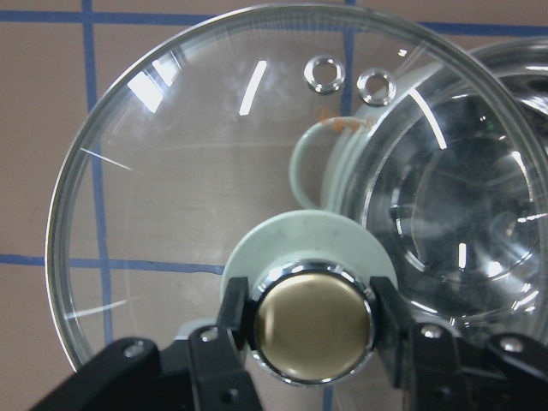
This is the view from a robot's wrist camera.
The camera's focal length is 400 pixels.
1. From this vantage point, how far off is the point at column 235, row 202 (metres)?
Around 0.397 metres
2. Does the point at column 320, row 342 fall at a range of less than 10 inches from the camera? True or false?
True
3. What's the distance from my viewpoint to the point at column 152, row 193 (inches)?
Around 15.7 inches
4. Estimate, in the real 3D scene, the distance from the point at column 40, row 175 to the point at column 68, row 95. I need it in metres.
Around 0.086 metres
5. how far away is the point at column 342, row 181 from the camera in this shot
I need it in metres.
Around 0.217 metres
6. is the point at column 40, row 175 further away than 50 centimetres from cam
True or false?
False
